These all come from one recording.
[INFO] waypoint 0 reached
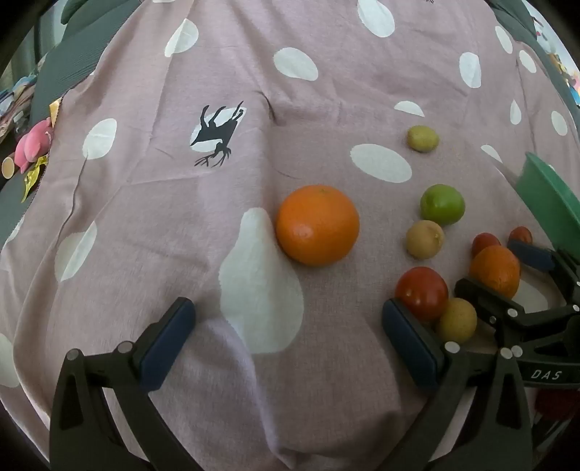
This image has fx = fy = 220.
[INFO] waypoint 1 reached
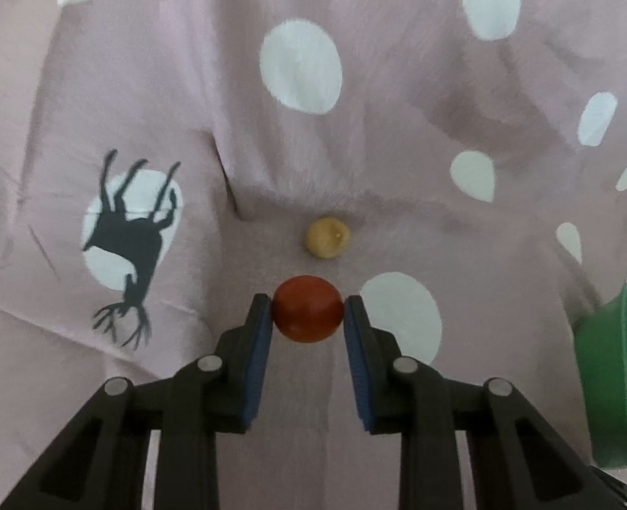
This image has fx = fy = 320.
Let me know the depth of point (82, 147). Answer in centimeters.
About 14.5 cm.

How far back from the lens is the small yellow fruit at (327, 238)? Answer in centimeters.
About 18.7 cm.

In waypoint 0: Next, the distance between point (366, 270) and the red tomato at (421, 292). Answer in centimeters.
About 4.0 cm.

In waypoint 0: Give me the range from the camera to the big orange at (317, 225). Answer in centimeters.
About 10.3 cm.

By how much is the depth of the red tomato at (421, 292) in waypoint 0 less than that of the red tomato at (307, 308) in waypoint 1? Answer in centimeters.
2.3 cm.

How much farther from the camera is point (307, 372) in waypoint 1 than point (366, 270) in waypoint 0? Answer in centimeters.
4.0 cm.

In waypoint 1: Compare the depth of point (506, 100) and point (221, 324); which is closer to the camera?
Point (221, 324).

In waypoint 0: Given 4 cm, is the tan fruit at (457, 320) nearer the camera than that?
No.

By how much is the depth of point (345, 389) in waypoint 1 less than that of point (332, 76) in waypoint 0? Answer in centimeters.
9.3 cm.

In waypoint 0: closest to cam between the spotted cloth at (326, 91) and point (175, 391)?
Point (175, 391).

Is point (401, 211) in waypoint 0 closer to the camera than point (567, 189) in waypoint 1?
Yes.

